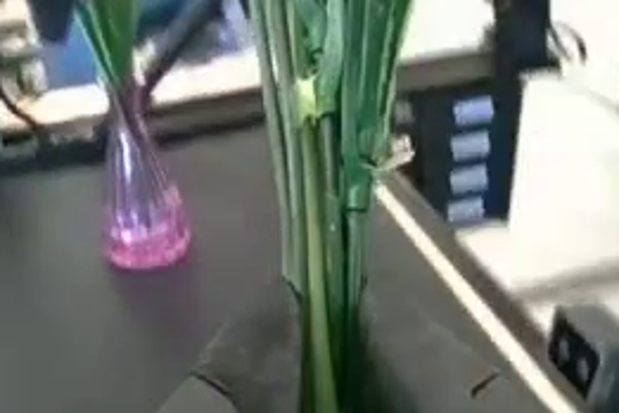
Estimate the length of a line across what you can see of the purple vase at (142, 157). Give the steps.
Physical size ≈ 13.9 cm
Edges: (139, 88), (149, 268)
Size in pixels = √((149 - 139)² + (268 - 88)²) = 180 px
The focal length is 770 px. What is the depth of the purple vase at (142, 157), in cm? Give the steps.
Depth = focal length · physical size / size in pixels = 770 · 13.9 / 180 = 59.5 cm
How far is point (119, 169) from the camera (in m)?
0.580
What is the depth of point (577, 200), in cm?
230.1
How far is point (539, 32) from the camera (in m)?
0.826
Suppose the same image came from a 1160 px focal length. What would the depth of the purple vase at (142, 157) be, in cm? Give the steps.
Depth = focal length · physical size / size in pixels = 1160 · 13.9 / 180 = 89.6 cm
